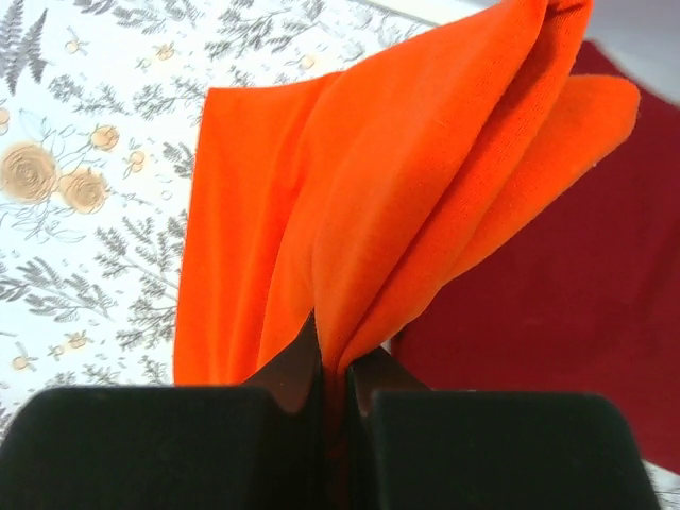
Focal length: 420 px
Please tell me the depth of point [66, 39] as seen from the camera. 27.9 cm
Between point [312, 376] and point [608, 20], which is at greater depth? Point [608, 20]
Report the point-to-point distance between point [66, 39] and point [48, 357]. 21.5 cm
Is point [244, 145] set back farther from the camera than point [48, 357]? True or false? False
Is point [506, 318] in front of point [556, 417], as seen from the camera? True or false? False
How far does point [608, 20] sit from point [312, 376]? 30.9 cm
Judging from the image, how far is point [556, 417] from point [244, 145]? 22.4 cm
